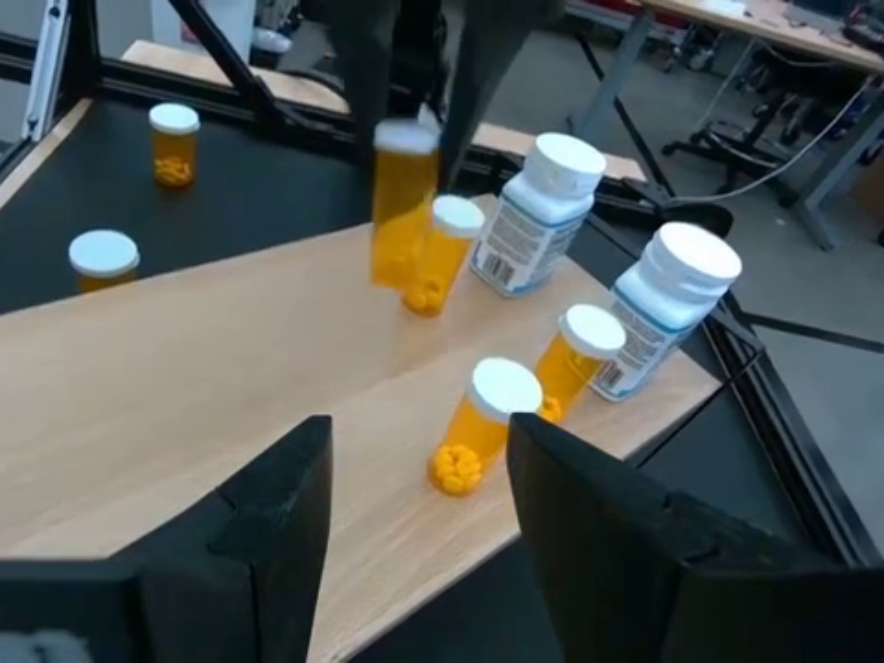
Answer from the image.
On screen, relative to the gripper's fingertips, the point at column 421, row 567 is lower.
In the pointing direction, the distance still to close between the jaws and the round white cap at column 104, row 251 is 12.4 inches.
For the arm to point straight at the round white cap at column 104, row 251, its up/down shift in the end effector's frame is 1.5 inches down.
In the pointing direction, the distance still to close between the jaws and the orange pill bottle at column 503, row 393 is 3.6 inches.
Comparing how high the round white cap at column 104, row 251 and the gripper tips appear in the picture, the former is higher.
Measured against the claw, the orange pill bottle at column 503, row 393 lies right.
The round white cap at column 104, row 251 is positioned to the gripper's left.
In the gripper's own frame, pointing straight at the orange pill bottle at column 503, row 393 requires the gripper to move down.
